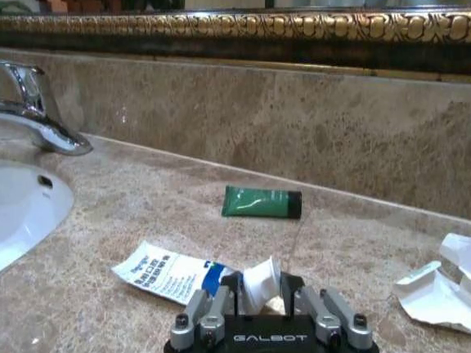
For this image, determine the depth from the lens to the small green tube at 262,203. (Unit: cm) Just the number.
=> 33.6
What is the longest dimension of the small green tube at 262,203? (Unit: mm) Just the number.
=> 99
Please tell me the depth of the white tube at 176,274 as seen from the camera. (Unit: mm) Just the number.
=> 254
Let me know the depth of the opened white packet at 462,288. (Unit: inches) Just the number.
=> 9.2
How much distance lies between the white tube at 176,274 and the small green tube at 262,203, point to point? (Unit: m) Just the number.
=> 0.130
